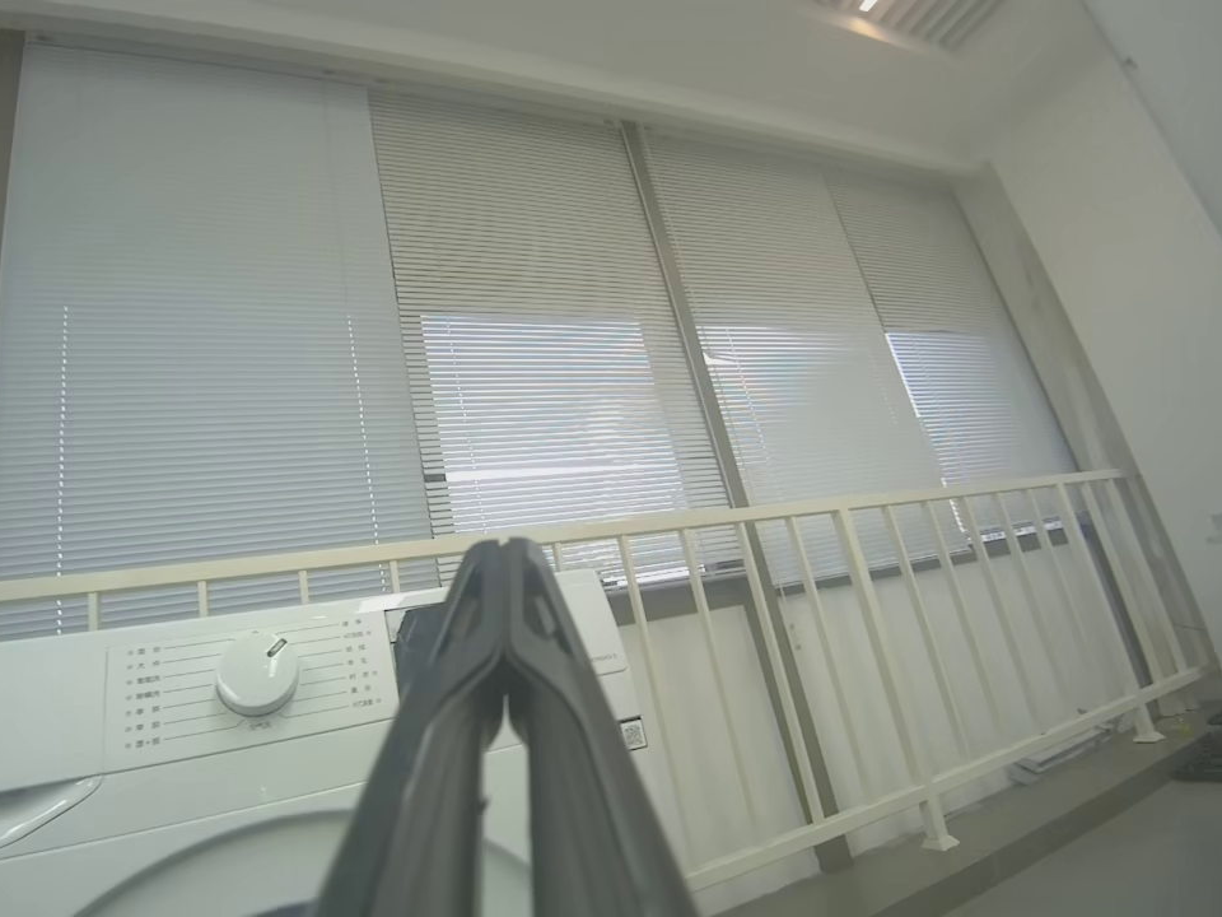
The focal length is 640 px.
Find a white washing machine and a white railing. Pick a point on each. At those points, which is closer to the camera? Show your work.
White washing machine: pixel (32, 774), depth ≈ 36.5 cm
White railing: pixel (1057, 568), depth ≈ 191.2 cm
Depths: 36.5 < 191.2
Answer: white washing machine
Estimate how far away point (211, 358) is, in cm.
133.2
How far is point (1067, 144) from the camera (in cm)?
212.0
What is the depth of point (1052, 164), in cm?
216.9
